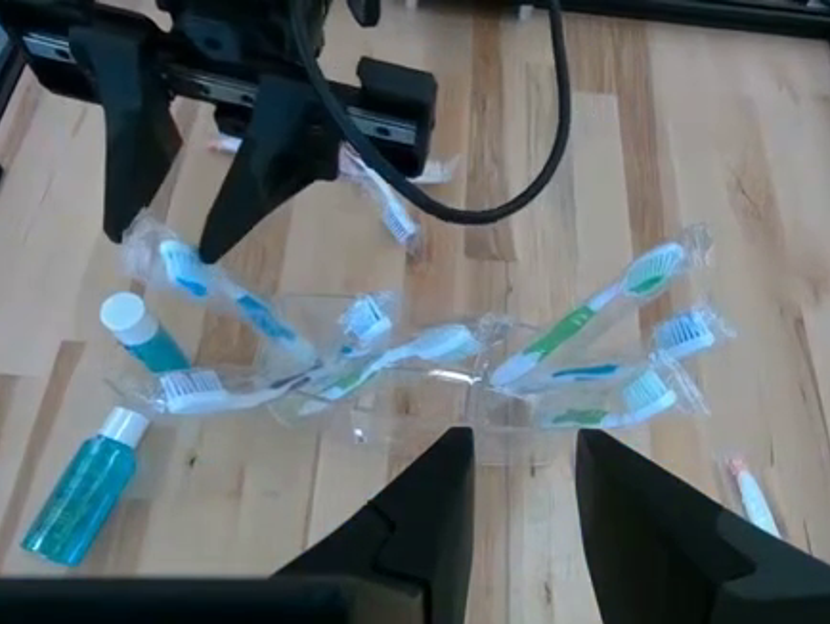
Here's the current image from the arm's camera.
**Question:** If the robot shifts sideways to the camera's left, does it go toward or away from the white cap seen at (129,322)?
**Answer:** Toward.

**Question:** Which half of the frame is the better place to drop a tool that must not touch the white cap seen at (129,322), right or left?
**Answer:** Right.

